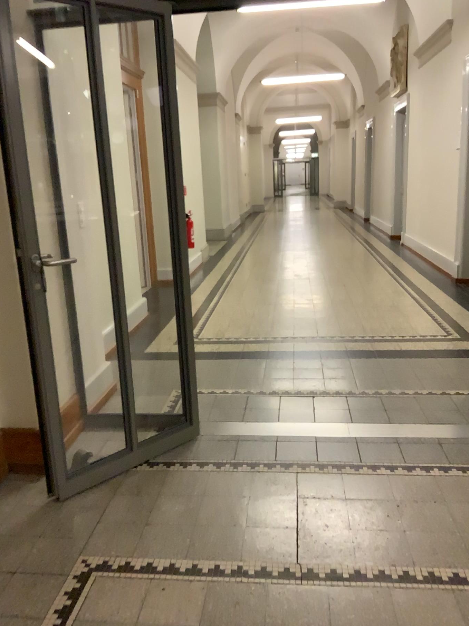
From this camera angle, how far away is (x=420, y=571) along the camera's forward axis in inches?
74.9

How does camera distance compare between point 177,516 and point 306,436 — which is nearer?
point 177,516

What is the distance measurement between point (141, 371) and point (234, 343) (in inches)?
34.5

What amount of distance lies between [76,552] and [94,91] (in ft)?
6.60

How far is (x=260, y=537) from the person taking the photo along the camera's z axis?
2.11 m

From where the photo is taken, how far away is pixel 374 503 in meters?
2.30

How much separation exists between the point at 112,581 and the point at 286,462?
39.5 inches

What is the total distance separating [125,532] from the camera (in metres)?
2.17

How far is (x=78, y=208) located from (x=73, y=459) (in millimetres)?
1433

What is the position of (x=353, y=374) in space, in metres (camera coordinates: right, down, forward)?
(0.80, 0.41, 3.77)

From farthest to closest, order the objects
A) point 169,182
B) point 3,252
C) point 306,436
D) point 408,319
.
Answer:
point 408,319 → point 306,436 → point 169,182 → point 3,252

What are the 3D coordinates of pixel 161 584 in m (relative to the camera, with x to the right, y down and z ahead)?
(-0.25, 0.92, 1.90)

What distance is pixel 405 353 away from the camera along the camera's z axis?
4132 mm

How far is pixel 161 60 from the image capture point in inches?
99.4

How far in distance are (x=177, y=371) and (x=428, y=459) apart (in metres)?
1.73

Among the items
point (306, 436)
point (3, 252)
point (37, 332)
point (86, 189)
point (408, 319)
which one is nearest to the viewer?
point (37, 332)

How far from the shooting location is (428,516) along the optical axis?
2197 mm

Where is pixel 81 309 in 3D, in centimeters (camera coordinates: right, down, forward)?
(-86, -2, 312)

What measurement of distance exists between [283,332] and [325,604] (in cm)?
304

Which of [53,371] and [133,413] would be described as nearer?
[53,371]

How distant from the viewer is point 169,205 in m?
2.68

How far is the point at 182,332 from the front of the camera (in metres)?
2.85

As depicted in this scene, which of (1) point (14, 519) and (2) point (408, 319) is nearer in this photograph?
(1) point (14, 519)
